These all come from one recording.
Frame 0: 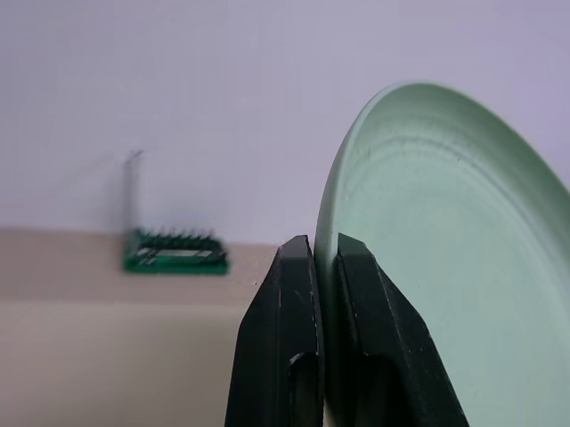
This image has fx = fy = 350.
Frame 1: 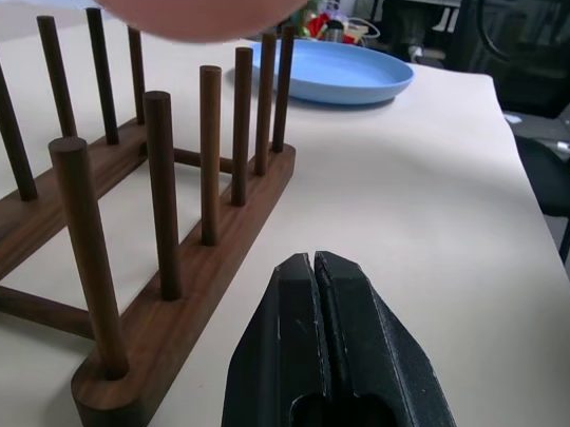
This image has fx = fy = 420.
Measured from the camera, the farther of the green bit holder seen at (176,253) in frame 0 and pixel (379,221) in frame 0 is the green bit holder seen at (176,253) in frame 0.
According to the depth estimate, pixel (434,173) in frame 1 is 13.1 in from the camera.
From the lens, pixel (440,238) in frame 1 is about 10.1 in away.
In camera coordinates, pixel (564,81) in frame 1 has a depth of 50.5 in.
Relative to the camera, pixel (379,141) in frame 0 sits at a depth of 5.6 in.
